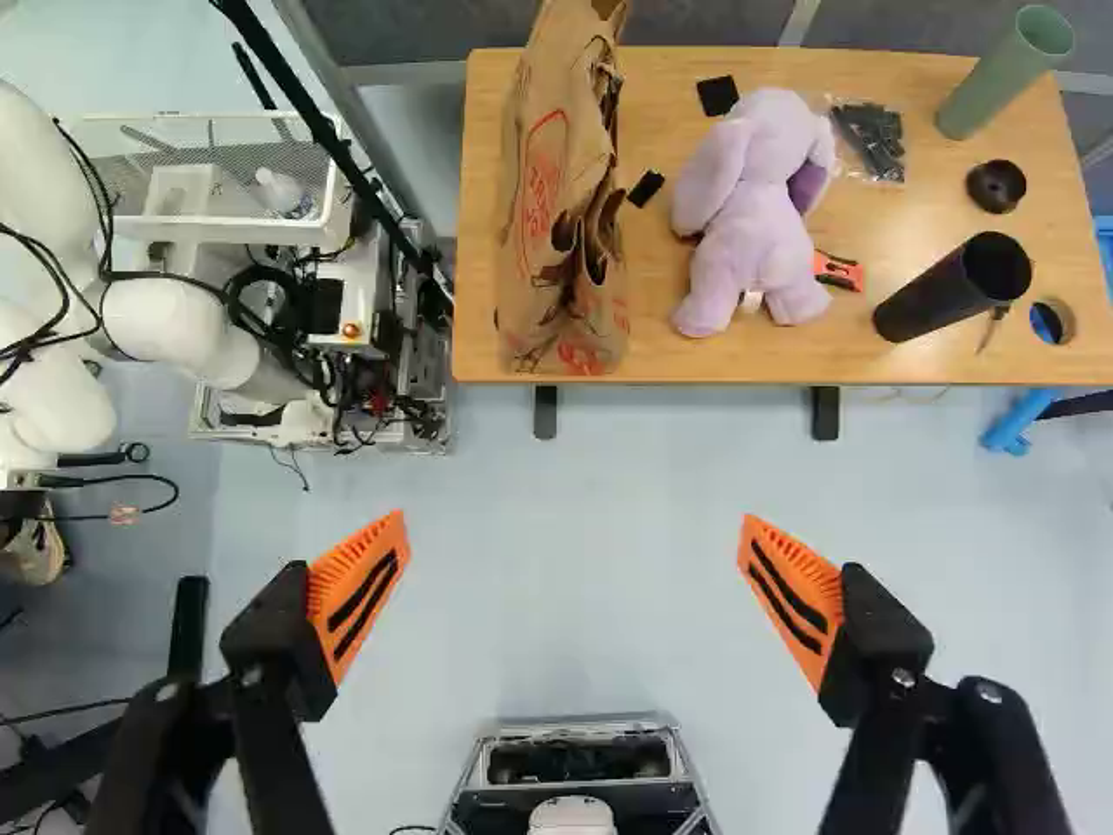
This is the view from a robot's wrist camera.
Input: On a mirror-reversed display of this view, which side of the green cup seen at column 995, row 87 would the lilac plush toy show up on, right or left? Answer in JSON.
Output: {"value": "right"}
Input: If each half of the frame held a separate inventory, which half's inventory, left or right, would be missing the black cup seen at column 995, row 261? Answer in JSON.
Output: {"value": "left"}
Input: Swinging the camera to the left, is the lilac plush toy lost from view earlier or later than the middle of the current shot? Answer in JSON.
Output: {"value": "earlier"}
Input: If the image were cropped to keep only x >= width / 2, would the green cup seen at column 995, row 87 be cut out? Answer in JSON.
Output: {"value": "no"}
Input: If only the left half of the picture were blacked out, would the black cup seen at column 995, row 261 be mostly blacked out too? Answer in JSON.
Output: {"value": "no"}
